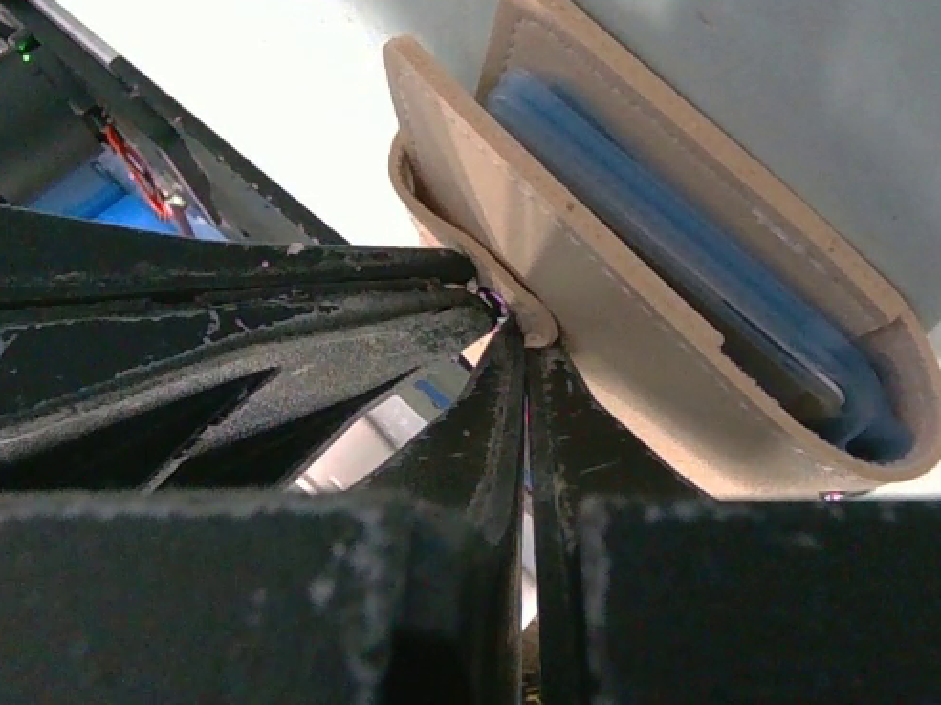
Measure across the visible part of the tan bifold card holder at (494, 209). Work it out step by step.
True size ≈ 7.8 cm
Edges: (396, 40), (904, 478)
Apparent size = sqrt((904 - 396)^2 + (478 - 40)^2) = 671 px
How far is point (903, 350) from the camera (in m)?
0.088
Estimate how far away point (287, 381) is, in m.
0.123
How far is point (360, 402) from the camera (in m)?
0.138
